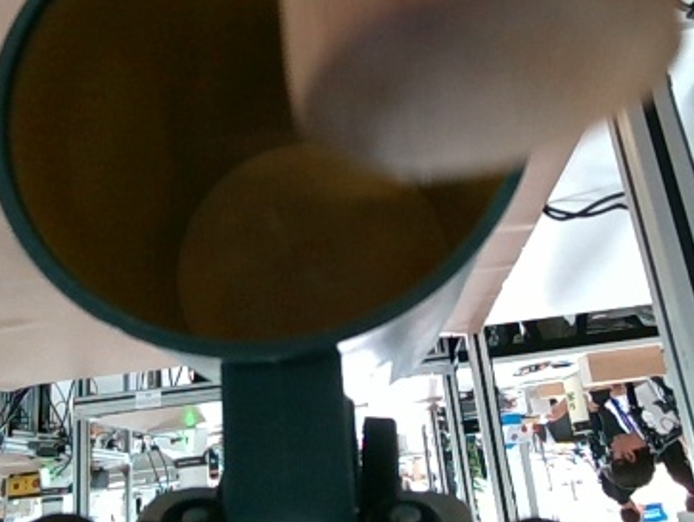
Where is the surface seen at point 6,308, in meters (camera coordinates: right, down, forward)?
(-0.509, 0.069, 1.129)

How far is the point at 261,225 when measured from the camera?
190mm

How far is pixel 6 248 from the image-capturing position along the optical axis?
2.931ft

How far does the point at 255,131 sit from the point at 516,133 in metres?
0.092

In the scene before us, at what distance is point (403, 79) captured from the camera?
3.75 inches

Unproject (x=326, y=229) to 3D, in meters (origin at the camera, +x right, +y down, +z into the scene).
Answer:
(-0.005, -0.008, 0.189)

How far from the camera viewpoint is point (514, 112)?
101 millimetres

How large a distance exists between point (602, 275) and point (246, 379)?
1.399 meters

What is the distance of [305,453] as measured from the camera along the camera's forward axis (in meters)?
0.109

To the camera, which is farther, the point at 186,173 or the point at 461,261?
the point at 186,173

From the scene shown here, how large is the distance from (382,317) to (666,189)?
1.524 feet

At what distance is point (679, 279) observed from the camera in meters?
0.490

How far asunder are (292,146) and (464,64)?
104 mm

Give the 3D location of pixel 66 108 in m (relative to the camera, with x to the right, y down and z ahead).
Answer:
(-0.049, -0.027, 0.128)

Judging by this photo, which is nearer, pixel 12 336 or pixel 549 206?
pixel 549 206

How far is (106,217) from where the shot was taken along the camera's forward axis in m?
0.144

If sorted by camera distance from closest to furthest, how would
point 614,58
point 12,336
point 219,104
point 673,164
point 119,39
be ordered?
point 614,58 → point 119,39 → point 219,104 → point 673,164 → point 12,336

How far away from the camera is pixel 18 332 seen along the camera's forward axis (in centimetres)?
129.3

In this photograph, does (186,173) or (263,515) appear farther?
(186,173)

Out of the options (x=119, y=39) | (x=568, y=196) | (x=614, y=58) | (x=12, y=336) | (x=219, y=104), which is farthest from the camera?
(x=12, y=336)

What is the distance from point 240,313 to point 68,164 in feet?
0.218

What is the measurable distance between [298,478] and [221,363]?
2.0 cm

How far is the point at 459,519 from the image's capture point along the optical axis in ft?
0.420
